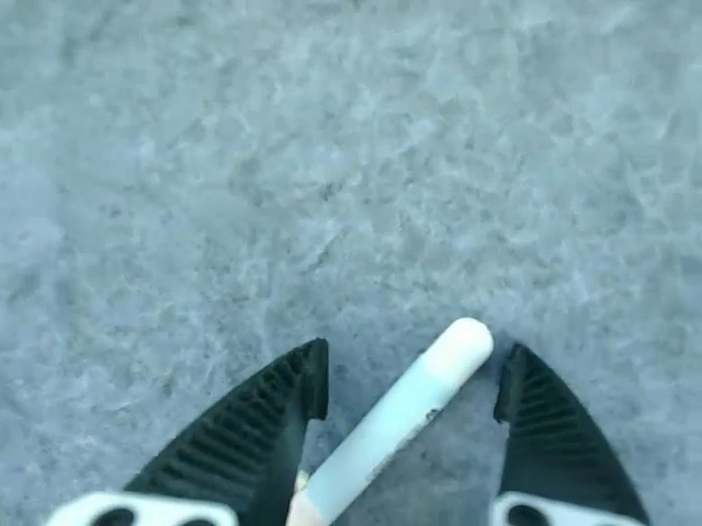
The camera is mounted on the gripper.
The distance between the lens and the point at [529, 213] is 4.3 in.
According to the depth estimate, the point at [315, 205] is 4.6 in from the camera.
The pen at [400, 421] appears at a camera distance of 4.6 in.
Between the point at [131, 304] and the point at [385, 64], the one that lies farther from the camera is the point at [131, 304].
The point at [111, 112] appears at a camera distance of 4.7 in.
